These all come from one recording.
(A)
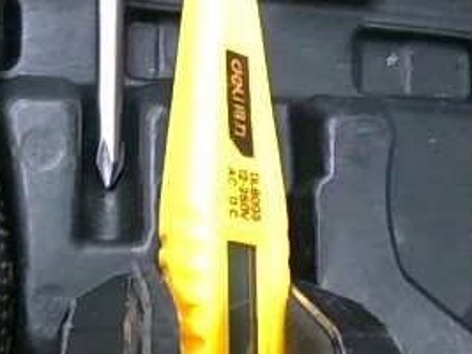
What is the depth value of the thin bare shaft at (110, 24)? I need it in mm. The camera is 110 millimetres from the thin bare shaft at (110, 24).
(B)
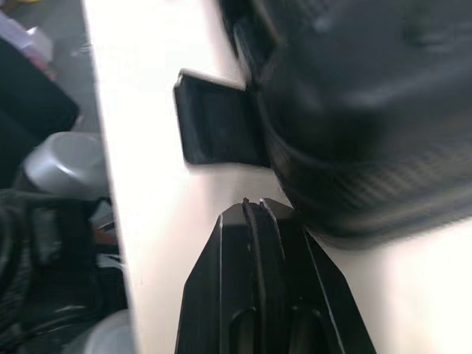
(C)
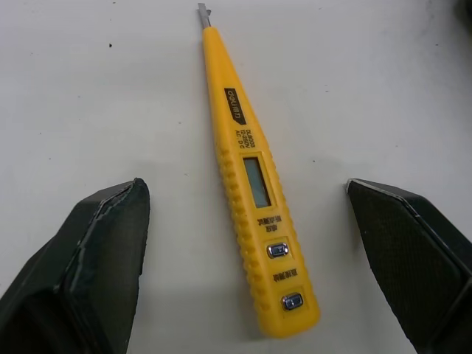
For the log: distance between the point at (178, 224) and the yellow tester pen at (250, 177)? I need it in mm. 28 millimetres
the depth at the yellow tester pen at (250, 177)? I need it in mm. Somewhere near 89 millimetres.
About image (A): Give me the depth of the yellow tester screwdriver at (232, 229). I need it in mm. Approximately 94 millimetres.
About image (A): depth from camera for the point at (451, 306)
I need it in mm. That's 122 millimetres.
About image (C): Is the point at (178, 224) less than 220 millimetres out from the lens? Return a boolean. True
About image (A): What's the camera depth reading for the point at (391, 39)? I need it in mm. Around 131 millimetres.
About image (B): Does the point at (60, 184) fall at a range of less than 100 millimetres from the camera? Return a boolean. False
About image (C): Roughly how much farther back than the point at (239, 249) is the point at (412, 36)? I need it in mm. Approximately 44 millimetres.
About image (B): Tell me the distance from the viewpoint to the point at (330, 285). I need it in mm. Looks like 60 millimetres.
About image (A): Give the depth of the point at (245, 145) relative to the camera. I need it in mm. The camera is 100 millimetres from the point at (245, 145).
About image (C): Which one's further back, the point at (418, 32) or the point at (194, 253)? The point at (418, 32) sits farther back.
